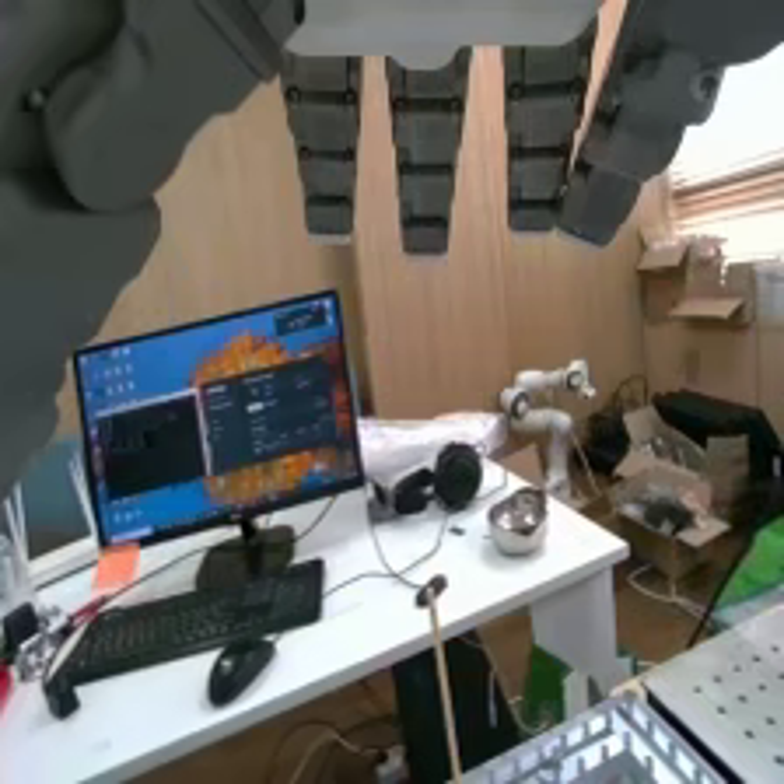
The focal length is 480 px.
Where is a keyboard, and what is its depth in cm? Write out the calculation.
Pixel: (117, 642)
Edges: (71, 653), (319, 591)
Size in pixels = √((319 − 71)² + (653 − 591)²) = 256 px
Actual size ≈ 43.6 cm
Depth = focal length × actual size ÷ size in pixels = 480 × 43.6 ÷ 256 = 81.8 cm
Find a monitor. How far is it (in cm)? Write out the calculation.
Pixel: (236, 418)
Edges: (90, 452), (349, 391)
Size in pixels = √((349 − 90)² + (452 − 391)²) = 266 px
Actual size ≈ 53.6 cm
Depth = focal length × actual size ÷ size in pixels = 480 × 53.6 ÷ 266 = 96.7 cm
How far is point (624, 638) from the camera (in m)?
1.823
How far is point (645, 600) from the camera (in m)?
1.971
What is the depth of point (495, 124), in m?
2.834
